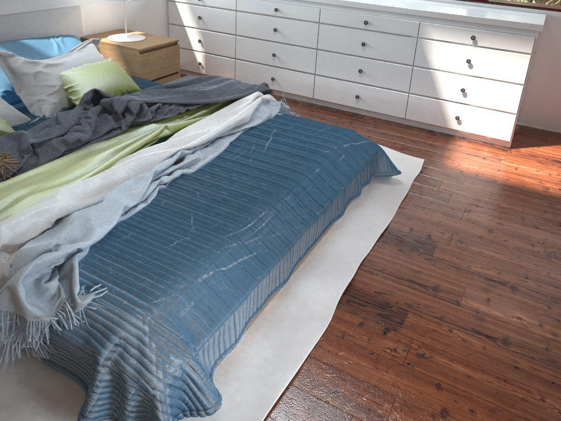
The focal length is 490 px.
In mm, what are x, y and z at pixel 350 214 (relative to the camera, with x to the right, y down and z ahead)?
(360, 16, 2573)

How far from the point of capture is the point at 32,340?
62.9 inches

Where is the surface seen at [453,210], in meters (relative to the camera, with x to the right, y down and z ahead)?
(0.94, 0.00, 2.70)

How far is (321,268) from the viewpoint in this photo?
2195 millimetres

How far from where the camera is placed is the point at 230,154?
2456 mm

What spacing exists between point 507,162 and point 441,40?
37.2 inches

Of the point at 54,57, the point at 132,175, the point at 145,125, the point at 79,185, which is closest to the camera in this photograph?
the point at 79,185

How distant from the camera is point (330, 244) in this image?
7.71 feet

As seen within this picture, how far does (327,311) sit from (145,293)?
0.73m

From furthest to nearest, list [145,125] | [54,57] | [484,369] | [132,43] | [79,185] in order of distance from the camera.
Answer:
[132,43] → [54,57] → [145,125] → [79,185] → [484,369]

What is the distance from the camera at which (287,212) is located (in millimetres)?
2104

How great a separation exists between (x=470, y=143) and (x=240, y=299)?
244 centimetres

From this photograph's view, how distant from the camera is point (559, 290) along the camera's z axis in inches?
86.0

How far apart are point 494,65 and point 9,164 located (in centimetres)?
294

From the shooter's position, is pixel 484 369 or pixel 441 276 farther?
pixel 441 276

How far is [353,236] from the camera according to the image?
2.42 meters

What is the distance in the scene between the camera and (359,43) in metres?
3.59

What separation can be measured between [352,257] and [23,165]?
4.91ft

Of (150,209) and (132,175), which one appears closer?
(150,209)

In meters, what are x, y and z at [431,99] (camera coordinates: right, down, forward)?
(1.11, -0.81, 3.53)

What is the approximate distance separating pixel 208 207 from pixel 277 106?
1167 millimetres

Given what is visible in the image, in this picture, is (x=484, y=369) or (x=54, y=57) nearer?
(x=484, y=369)

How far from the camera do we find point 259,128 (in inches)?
109
